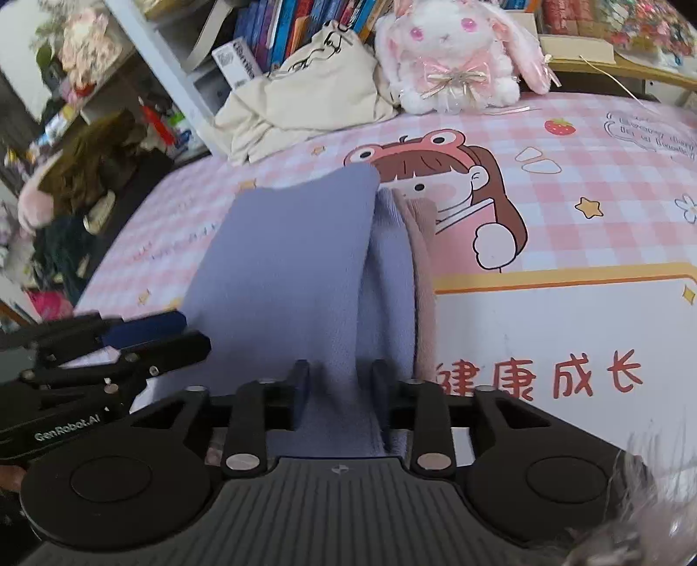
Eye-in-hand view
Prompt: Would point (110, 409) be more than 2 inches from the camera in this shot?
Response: Yes.

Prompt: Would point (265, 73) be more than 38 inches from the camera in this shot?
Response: No.

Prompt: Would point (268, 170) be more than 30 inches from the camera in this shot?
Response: No.

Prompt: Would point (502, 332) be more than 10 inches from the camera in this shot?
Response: No.

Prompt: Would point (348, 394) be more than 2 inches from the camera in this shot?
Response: Yes.

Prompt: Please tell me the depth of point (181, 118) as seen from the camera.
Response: 0.595 meters.

